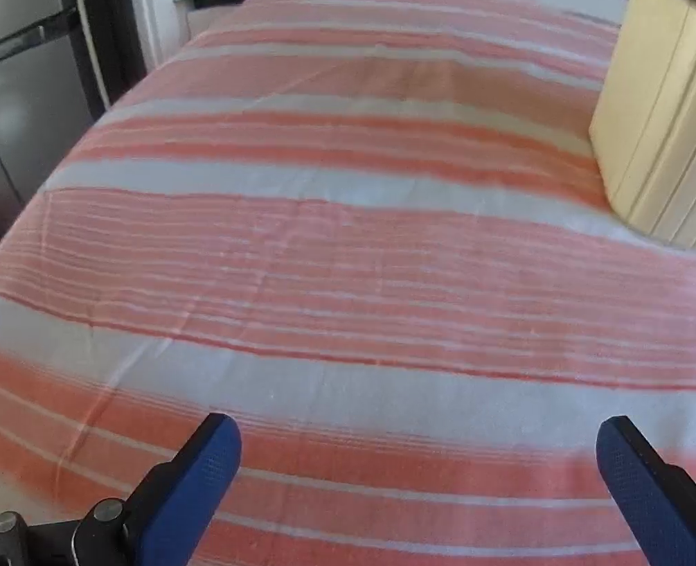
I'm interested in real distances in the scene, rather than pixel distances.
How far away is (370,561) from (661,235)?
208 millimetres

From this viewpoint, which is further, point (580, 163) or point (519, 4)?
point (519, 4)

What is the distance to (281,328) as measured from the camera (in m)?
0.16

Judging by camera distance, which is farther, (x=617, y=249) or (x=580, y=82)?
(x=580, y=82)

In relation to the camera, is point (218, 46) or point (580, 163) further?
point (218, 46)

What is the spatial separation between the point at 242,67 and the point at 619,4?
1.783 ft

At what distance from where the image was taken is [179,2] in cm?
55.3

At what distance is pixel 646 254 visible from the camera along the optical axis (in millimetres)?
178

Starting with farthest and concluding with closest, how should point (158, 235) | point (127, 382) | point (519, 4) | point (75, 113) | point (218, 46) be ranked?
1. point (75, 113)
2. point (519, 4)
3. point (218, 46)
4. point (158, 235)
5. point (127, 382)

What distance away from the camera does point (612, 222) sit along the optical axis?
0.19m

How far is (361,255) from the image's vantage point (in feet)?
0.60

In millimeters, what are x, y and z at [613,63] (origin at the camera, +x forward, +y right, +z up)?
(205, 160, 142)

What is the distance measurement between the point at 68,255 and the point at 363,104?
20.1 centimetres

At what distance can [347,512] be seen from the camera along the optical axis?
0.388 feet

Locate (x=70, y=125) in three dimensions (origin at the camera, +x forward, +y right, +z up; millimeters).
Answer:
(691, -573, 315)

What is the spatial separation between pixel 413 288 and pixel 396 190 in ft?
0.20

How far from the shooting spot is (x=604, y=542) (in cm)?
10.1

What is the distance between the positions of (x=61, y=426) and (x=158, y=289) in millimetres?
74

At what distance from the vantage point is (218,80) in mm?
306

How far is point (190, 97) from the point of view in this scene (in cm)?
29.0

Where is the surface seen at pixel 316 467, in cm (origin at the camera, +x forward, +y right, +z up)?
(12.8, -1.1, -5.8)

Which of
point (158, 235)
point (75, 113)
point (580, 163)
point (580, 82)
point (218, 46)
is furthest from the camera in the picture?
point (75, 113)

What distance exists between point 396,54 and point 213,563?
14.22 inches
